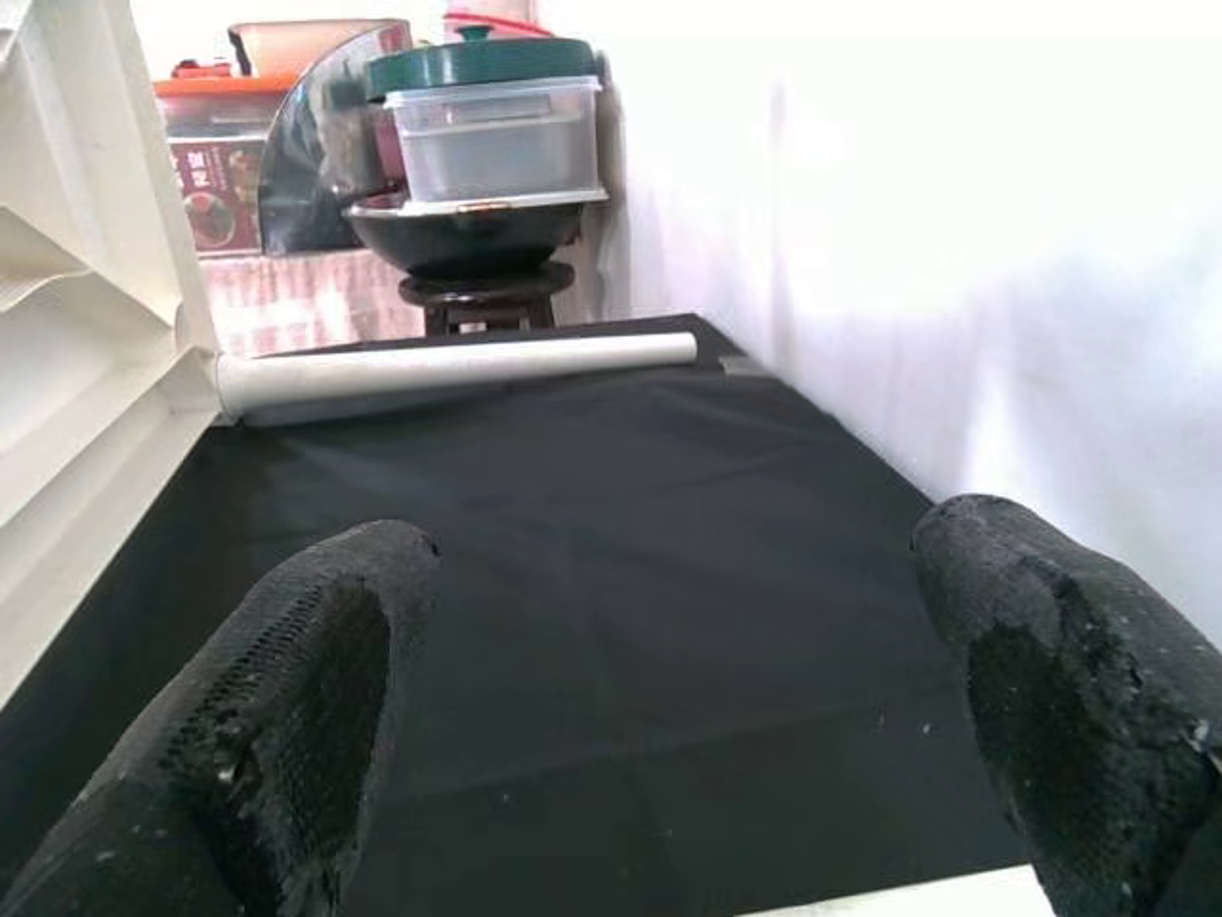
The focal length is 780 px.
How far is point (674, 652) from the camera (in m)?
0.323
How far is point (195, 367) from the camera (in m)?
0.572
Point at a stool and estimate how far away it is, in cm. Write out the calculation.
Pixel: (506, 300)
Edge pixels: (414, 305), (553, 294)
Size in the image = √((553 - 414)² + (305 - 294)²) = 139 px
True size ≈ 21.1 cm
Depth = focal length · true size / size in the image = 780 · 21.1 / 139 = 118.4 cm
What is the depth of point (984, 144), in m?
0.371
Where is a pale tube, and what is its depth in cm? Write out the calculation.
Pixel: (273, 381)
Edge pixels: (218, 388), (676, 364)
Size in the image = √((676 - 218)² + (388 - 364)²) = 459 px
True size ≈ 37.2 cm
Depth = focal length · true size / size in the image = 780 · 37.2 / 459 = 63.2 cm
